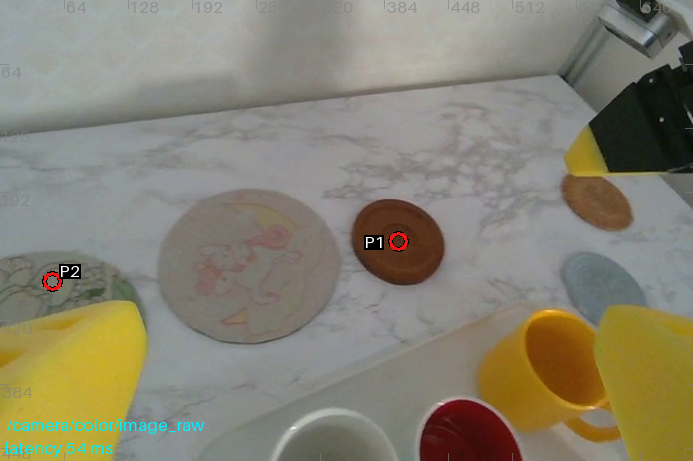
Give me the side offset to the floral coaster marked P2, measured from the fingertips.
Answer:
left: 28.8 cm
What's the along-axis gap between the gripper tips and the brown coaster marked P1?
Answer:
34.8 cm
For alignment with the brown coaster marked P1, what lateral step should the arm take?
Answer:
right: 3.0 cm
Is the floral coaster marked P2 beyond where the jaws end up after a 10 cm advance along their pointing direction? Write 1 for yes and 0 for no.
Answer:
1
